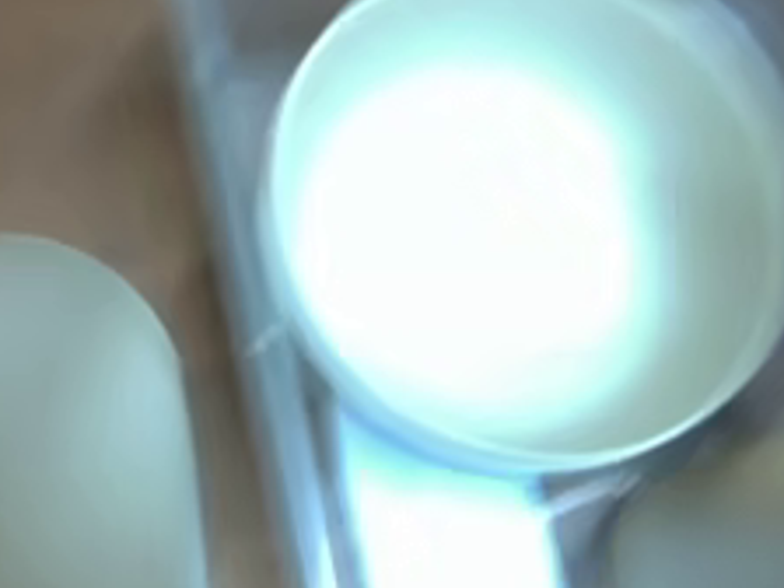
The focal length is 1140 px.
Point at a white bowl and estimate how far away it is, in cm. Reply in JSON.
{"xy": [533, 222], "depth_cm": 42.1}
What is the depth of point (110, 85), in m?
0.451
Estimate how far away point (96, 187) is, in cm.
44.4
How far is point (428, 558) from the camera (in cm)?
42.6
